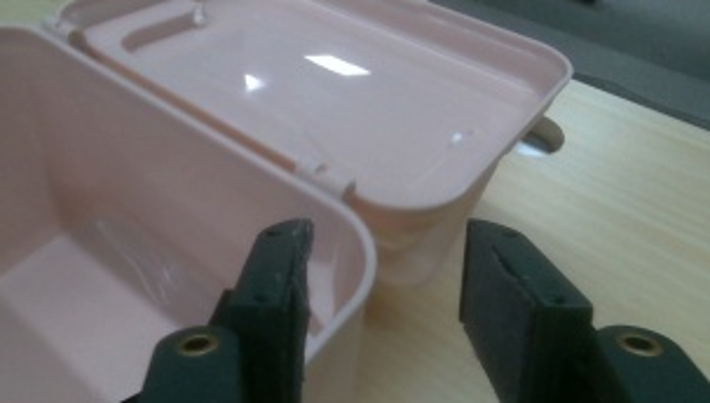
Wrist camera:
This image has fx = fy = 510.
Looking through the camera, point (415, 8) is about 287 mm away.
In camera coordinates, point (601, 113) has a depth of 394 mm.
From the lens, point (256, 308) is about 71 mm away.
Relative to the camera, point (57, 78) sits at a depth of 235 mm.
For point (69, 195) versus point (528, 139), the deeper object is point (528, 139).
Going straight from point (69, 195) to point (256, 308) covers 262 mm.
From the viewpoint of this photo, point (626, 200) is 335 mm away.
